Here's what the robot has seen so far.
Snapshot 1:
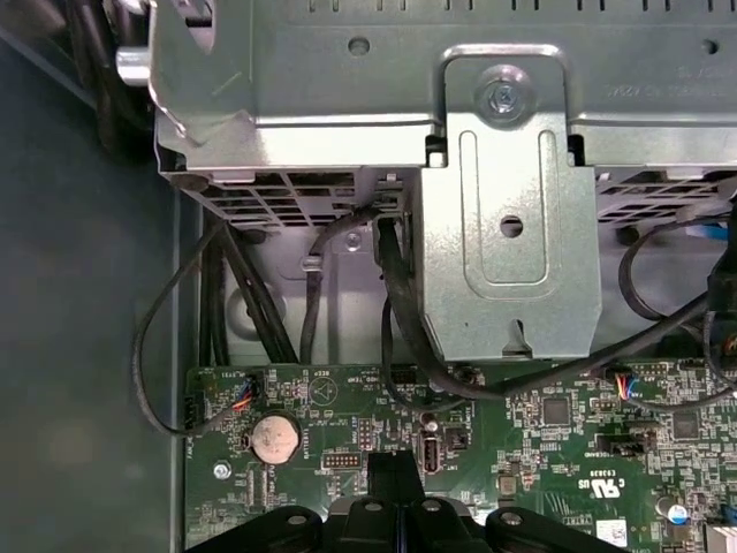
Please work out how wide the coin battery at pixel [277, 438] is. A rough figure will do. 2cm
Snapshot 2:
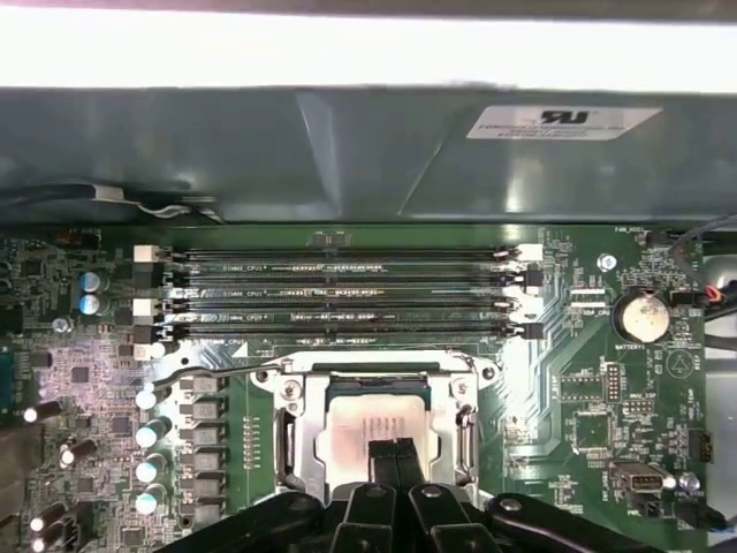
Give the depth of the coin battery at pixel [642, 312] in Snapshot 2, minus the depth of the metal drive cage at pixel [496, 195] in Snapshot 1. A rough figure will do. 7cm
